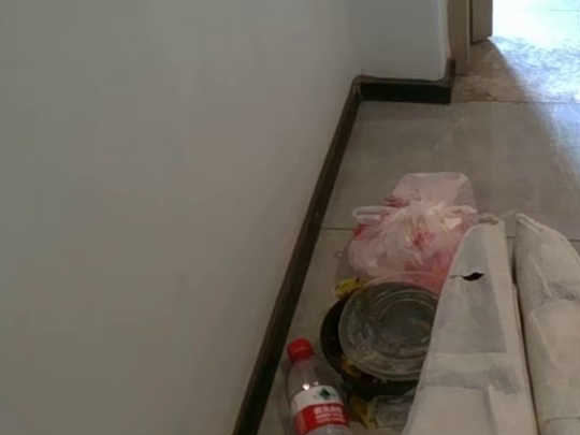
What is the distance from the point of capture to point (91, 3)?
0.57 m

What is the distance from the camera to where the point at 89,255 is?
0.57 metres

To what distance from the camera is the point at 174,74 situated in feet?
2.27

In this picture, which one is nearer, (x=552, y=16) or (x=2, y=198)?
(x=2, y=198)

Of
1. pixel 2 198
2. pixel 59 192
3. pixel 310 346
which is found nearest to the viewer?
pixel 2 198

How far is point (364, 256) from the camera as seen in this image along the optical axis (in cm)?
96.3

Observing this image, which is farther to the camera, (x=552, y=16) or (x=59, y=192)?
(x=552, y=16)

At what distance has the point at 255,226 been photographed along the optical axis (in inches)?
35.31

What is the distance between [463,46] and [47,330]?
1.07m

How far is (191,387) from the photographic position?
28.98 inches

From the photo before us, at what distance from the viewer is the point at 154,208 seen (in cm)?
66.3

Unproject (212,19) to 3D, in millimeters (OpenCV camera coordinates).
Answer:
(-73, -198, 765)

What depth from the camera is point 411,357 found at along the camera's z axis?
0.83 meters

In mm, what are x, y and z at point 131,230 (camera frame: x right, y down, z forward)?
(-127, 13, 629)

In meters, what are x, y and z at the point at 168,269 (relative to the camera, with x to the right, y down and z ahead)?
(-0.108, 0.050, 0.690)

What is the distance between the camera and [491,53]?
1.45 m

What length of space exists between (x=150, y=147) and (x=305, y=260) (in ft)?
1.49

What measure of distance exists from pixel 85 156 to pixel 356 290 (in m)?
0.45

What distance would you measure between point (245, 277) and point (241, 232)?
57mm

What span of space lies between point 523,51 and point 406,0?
0.34 m

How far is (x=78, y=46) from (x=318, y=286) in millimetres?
577

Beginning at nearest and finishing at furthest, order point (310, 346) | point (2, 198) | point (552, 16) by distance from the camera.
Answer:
1. point (2, 198)
2. point (310, 346)
3. point (552, 16)
